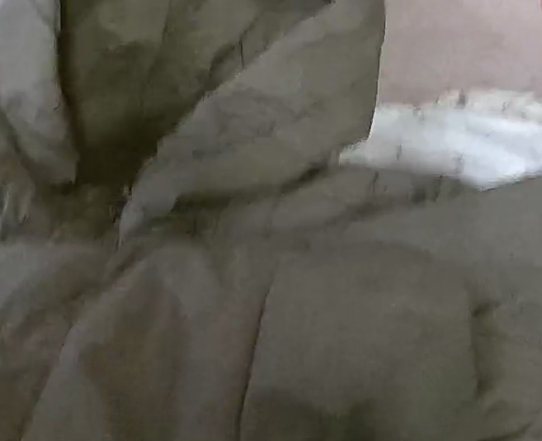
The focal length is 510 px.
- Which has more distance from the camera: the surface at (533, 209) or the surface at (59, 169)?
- The surface at (59, 169).
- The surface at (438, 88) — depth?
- About 17.4 inches.
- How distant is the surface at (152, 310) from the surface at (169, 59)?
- About 9.6 inches.
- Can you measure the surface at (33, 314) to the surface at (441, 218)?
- About 7.0 inches.
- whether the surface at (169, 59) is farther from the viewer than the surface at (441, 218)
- Yes.
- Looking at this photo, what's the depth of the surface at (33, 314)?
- About 7.0 inches.
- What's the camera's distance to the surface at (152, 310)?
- About 6.9 inches.
